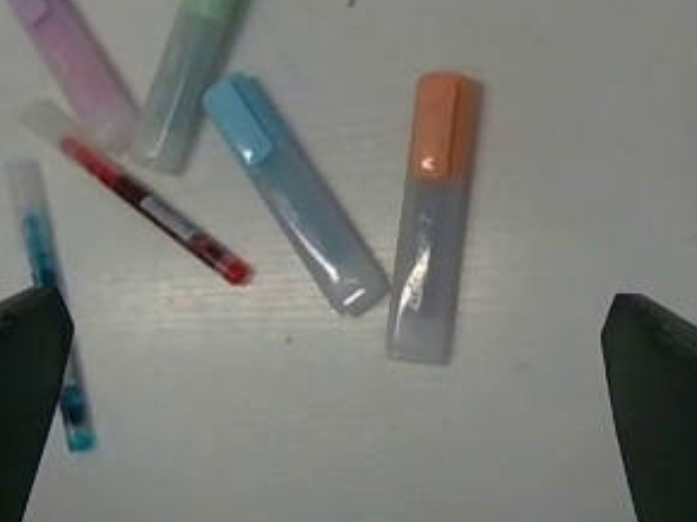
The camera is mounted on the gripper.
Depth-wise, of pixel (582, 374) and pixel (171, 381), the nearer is pixel (582, 374).
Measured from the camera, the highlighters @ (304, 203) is 40 cm away.
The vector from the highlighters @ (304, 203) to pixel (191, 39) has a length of 9 cm.
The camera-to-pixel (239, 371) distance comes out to 41 cm.
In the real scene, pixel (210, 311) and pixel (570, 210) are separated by 16 cm, point to point.
